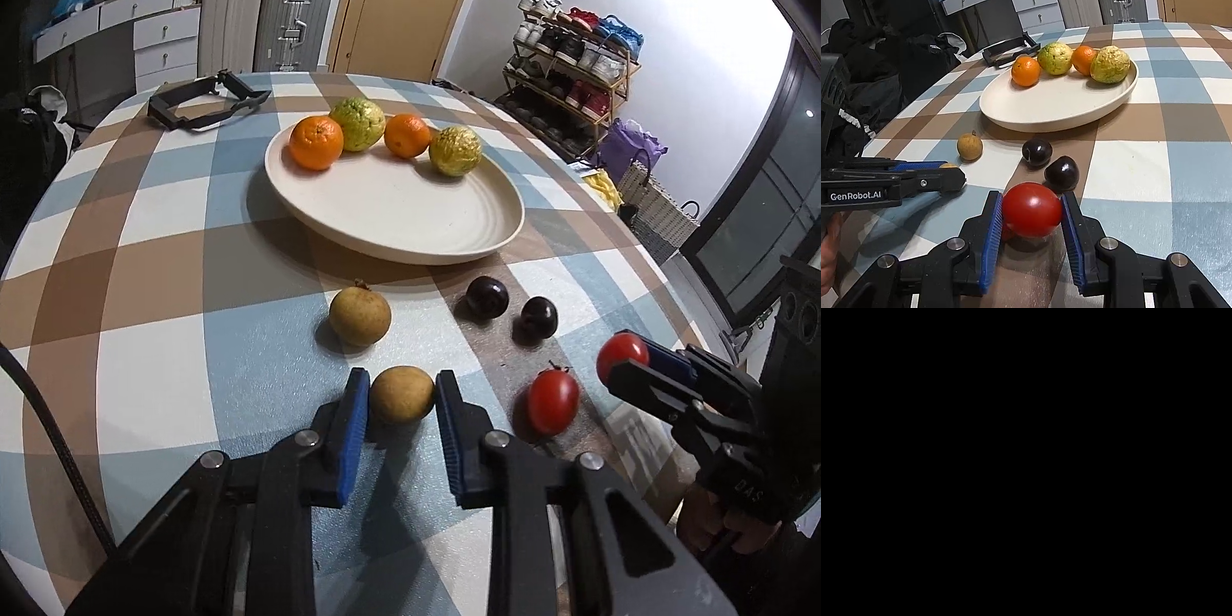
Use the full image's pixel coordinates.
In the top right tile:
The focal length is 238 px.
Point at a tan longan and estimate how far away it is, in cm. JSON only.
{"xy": [970, 146], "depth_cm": 24.0}
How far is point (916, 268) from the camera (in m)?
0.064
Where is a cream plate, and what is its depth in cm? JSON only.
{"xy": [1051, 111], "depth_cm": 28.1}
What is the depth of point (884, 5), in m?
2.001
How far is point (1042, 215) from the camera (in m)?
0.110
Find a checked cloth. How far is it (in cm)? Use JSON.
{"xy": [1212, 145], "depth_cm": 16.8}
